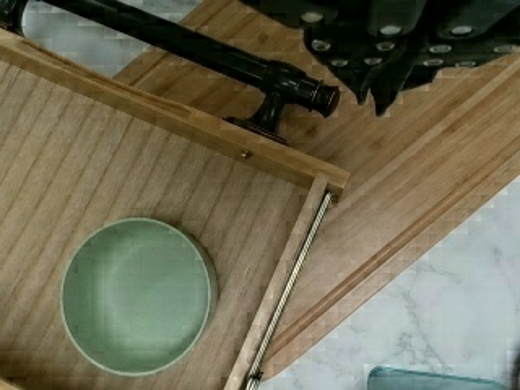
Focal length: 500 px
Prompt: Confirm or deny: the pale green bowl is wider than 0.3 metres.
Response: No

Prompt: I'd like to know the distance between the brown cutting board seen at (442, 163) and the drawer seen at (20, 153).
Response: 0.367 metres

